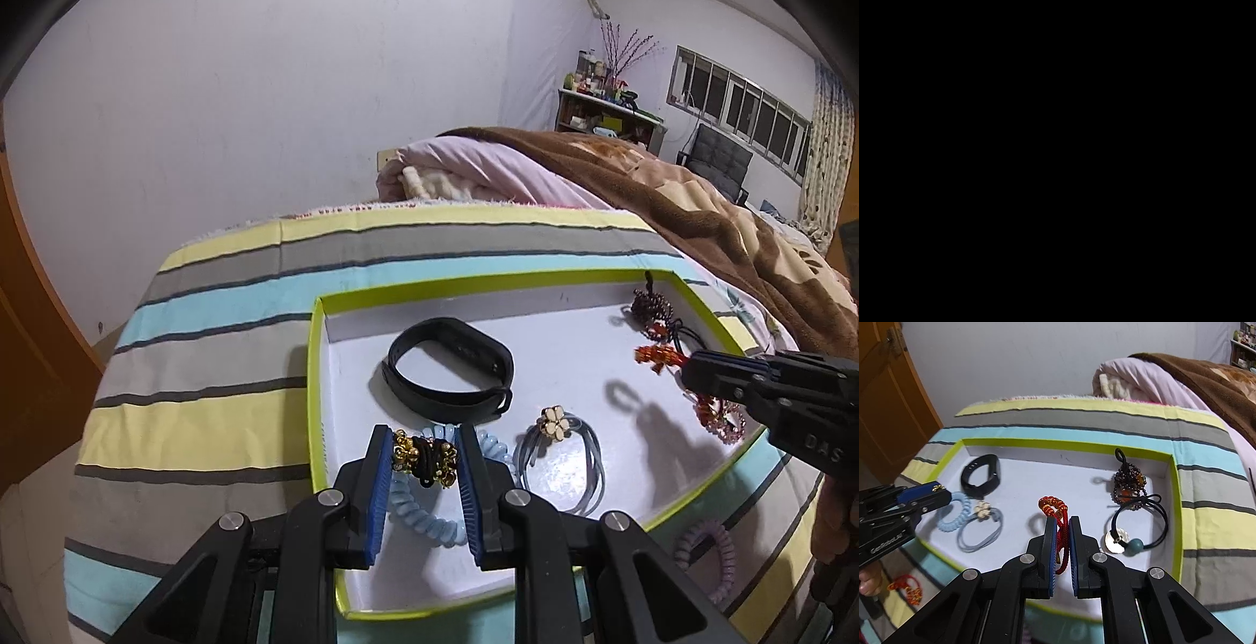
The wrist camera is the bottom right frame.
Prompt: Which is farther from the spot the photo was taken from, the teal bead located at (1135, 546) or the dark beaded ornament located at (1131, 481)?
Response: dark beaded ornament

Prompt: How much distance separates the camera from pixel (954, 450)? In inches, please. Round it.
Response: 9

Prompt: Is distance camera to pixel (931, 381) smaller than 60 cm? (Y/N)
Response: N

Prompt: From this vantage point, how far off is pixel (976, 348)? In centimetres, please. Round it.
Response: 84

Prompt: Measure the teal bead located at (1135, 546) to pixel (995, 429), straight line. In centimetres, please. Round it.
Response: 28

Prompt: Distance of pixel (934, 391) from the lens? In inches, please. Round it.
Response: 39

